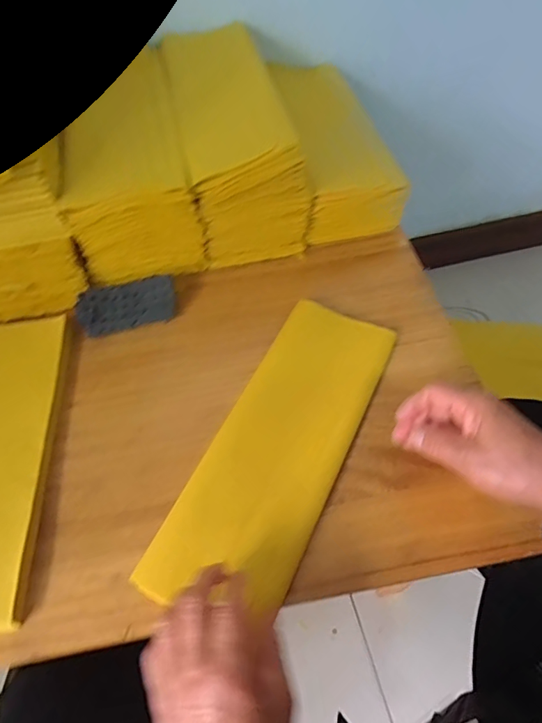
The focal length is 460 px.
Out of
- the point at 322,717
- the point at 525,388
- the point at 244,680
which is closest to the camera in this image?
the point at 244,680

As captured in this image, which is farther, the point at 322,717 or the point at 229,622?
the point at 322,717

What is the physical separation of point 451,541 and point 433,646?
47.6 cm

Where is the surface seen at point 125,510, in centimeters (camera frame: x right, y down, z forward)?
(-12.9, 13.2, 40.2)

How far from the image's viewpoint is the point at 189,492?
0.38 meters

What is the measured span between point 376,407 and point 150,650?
0.27m

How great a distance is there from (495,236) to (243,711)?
119.5cm

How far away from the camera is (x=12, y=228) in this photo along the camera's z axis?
462 mm

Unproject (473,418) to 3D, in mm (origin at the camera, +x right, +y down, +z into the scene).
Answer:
(146, 41, 329)

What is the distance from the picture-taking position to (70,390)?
1.554 feet

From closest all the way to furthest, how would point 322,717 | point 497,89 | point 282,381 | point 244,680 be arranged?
point 244,680 < point 282,381 < point 322,717 < point 497,89

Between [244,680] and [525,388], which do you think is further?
[525,388]

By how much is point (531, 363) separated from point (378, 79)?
3.203ft

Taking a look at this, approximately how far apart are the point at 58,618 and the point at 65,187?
0.40m

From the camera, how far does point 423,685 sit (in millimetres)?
692

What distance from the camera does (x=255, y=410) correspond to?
1.388 feet

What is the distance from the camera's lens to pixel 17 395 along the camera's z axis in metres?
0.47

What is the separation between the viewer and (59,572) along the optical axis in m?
0.38

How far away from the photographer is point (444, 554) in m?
0.37

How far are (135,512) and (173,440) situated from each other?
72 mm

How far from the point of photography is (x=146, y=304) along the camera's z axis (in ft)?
1.66

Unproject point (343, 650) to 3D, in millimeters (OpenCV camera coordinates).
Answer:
(115, 457, 721)

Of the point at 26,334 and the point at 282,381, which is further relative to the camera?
the point at 26,334
